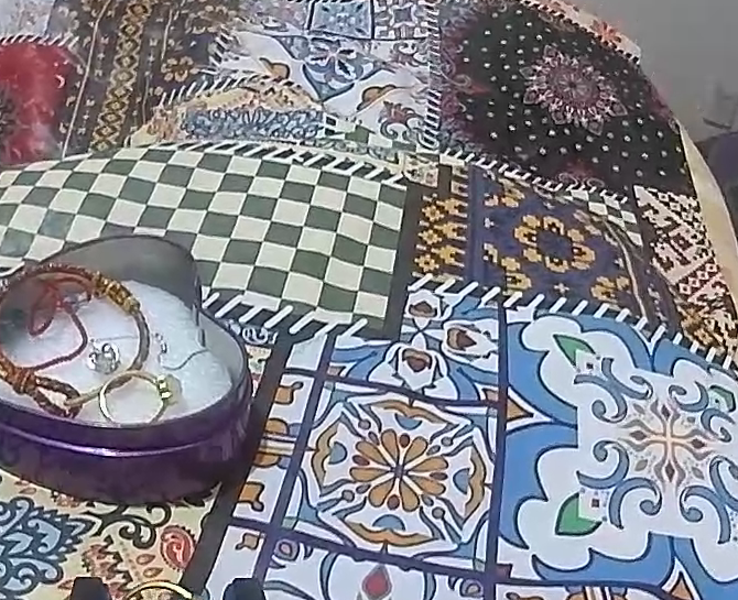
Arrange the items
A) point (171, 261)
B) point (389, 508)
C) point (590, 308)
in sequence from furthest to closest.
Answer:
point (590, 308) → point (171, 261) → point (389, 508)

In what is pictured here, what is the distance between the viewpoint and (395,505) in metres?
0.21

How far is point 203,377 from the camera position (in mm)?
212

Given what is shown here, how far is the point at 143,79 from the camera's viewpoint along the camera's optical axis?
59.1cm

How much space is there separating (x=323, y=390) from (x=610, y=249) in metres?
0.19

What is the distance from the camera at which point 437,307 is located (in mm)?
286

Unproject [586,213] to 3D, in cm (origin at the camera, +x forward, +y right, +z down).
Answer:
(37.7, 12.7, -5.3)

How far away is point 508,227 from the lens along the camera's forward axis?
0.34 meters

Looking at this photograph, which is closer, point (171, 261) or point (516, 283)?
point (171, 261)

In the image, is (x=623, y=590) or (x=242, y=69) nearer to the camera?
(x=623, y=590)

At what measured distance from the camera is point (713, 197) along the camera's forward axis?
1.946 feet

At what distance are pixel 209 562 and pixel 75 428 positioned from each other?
2.15 inches

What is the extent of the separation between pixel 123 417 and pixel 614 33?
2.449 feet

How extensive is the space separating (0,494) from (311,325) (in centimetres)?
13.5

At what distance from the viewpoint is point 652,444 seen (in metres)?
0.24

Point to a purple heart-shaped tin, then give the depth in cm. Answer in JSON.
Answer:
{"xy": [96, 450], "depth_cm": 17.8}

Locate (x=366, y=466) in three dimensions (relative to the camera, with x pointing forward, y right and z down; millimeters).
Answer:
(217, 0, 53)

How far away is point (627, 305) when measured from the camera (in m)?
0.30
